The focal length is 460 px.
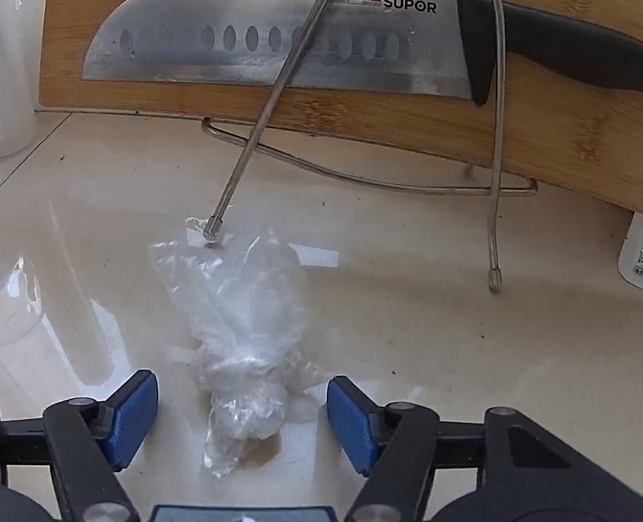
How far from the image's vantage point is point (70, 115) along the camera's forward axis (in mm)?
299

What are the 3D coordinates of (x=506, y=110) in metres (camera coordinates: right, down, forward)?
(0.086, -0.067, 0.190)

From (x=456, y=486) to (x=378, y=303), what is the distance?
0.089 m

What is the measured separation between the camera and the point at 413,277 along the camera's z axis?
0.724 feet

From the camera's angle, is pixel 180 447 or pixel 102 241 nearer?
pixel 180 447

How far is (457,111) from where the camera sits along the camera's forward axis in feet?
0.625

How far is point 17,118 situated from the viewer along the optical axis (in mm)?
247

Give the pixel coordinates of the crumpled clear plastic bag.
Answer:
(244,328)

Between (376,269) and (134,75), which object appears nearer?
(134,75)

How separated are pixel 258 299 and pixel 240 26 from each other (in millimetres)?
117

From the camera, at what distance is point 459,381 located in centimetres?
18.2

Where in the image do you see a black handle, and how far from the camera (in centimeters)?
(588, 48), 16.2 centimeters

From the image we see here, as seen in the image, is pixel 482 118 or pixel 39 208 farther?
pixel 39 208

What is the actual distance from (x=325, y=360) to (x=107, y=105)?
156mm

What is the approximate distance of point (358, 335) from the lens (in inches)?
7.54

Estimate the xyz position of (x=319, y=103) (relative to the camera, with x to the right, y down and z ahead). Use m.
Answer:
(0.001, -0.068, 0.193)

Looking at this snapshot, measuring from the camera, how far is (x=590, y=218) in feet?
0.946

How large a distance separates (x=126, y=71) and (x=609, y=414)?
0.276 meters

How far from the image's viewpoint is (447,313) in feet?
0.680
